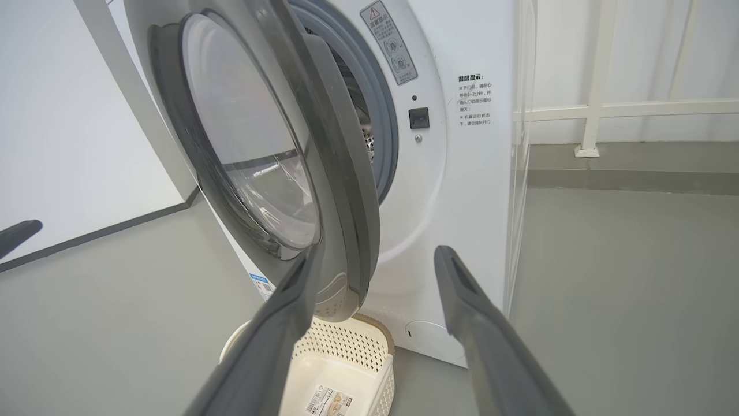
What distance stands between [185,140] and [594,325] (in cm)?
77.6

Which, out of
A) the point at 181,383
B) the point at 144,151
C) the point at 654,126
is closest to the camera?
the point at 181,383

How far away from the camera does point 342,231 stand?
199mm

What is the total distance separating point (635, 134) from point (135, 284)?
1.703 metres

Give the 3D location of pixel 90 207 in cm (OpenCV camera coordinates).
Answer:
(-131.8, 0.1, 127.9)

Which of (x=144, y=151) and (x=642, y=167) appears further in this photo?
(x=144, y=151)

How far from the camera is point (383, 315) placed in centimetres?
49.4

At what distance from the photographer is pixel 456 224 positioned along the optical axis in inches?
13.01

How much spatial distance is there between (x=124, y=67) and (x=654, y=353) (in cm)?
192.0

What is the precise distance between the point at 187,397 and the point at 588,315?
795mm

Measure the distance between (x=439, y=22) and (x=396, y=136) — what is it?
0.123 m

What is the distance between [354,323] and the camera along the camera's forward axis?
0.484 m

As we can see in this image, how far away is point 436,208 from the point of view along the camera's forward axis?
13.20 inches

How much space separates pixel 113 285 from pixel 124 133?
676 mm

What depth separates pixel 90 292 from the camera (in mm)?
950

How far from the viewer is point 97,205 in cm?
128.5

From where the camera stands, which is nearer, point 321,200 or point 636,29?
point 321,200

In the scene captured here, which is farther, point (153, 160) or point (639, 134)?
point (153, 160)

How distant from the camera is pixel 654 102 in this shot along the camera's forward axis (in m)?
0.751

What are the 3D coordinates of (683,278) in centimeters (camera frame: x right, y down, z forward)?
(62.9, 14.2, 53.0)

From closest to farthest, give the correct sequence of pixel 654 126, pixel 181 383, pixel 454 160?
1. pixel 454 160
2. pixel 181 383
3. pixel 654 126

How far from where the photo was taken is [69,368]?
653 mm

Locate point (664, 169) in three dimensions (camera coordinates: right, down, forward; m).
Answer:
(0.818, -0.105, 0.742)
